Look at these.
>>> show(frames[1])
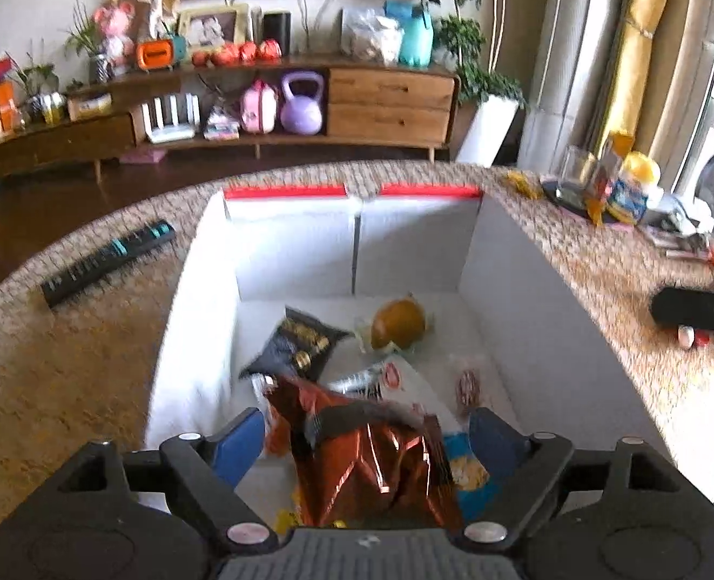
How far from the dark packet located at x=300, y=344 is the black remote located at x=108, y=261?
9.2 inches.

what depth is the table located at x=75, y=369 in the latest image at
10.4 inches.

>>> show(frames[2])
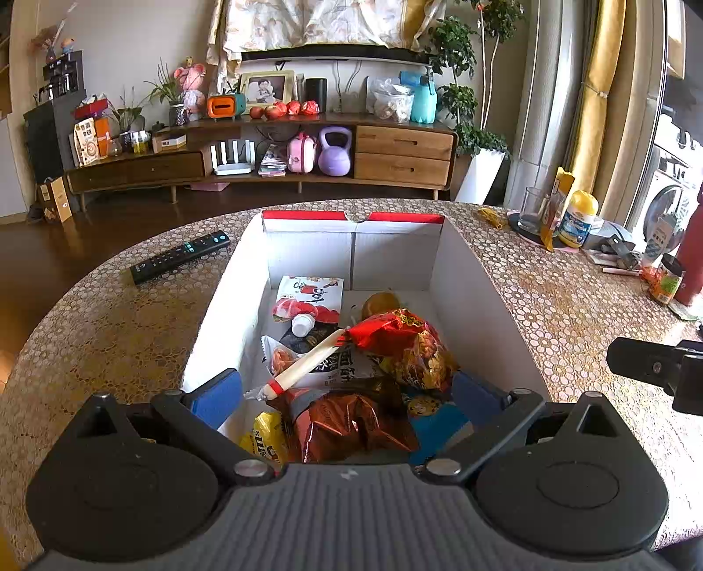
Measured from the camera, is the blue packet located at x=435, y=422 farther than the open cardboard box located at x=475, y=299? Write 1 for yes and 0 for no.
0

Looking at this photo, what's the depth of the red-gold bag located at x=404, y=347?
9.3 inches.

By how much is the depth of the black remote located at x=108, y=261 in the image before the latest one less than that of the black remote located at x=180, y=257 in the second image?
2.9 inches.

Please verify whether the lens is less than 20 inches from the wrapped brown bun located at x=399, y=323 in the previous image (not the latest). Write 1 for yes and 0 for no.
1

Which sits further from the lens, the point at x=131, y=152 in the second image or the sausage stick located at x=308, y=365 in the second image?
The point at x=131, y=152 in the second image.

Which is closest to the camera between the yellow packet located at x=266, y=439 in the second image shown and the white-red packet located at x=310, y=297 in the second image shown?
The yellow packet.

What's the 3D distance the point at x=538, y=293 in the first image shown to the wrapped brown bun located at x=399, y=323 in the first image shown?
4.0 inches.

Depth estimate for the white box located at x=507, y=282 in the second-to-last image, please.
10.8 inches.

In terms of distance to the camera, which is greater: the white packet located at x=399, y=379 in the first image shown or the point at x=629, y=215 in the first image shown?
The point at x=629, y=215 in the first image shown.

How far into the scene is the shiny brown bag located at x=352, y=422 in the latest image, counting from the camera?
7.8 inches.

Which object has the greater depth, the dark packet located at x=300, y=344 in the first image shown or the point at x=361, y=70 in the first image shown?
The point at x=361, y=70 in the first image shown.

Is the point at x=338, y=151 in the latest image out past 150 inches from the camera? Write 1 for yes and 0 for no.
0

